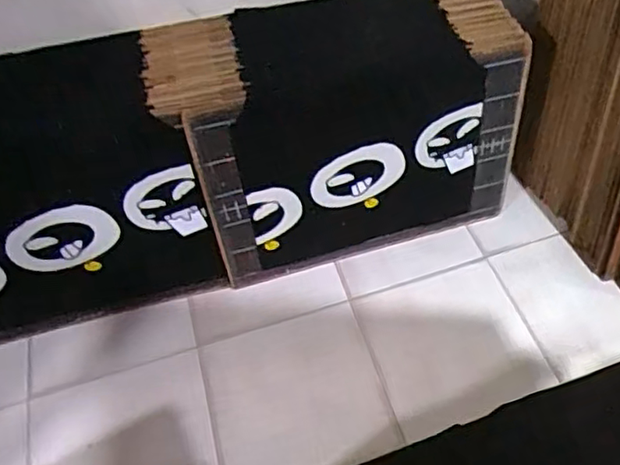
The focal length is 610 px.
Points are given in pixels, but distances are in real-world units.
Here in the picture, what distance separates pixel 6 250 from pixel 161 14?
25.33 inches

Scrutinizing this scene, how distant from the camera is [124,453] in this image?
1489 millimetres

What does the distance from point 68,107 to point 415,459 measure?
1038 millimetres

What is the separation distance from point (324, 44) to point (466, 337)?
802 mm

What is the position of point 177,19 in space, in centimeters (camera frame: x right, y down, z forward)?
(-31.1, -50.3, 143.6)

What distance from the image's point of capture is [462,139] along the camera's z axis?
1.51 metres

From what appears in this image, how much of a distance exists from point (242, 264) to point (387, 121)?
54.6cm

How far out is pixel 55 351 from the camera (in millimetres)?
1653

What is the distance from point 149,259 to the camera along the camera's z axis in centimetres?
155.8

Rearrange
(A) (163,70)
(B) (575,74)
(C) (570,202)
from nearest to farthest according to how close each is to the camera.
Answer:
(A) (163,70) → (B) (575,74) → (C) (570,202)

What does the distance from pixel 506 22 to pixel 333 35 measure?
0.43 m

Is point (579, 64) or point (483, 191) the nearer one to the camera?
point (579, 64)

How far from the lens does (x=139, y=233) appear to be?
1.50 m

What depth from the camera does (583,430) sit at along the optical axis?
598 mm

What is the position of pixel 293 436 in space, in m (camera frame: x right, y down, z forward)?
(-0.036, 0.486, 1.513)

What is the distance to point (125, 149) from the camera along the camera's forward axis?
135.9cm

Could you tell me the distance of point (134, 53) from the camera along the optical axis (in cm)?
134.6

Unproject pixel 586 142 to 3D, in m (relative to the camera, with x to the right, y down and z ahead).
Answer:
(0.729, -0.235, 1.538)

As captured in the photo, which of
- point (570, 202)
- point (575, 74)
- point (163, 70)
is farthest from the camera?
point (570, 202)

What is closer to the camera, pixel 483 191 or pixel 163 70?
pixel 163 70

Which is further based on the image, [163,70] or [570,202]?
[570,202]

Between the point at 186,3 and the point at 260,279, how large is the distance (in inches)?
28.85

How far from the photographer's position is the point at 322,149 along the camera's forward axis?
4.709 feet
